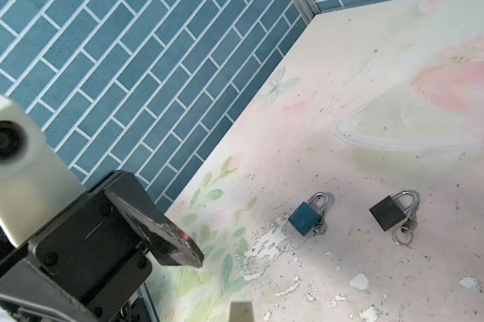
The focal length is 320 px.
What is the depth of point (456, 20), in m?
0.481
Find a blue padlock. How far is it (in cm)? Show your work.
Pixel: (307, 219)
Opposite edges: (299, 231), (328, 202)
Size in the image = √((328 - 299)² + (231 - 202)²) = 41 px
Actual size ≈ 5.6 cm
Distance = focal length × actual size / size in the image = 320 × 5.6 / 41 = 43.7 cm
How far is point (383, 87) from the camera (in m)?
0.502
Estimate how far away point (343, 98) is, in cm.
55.2
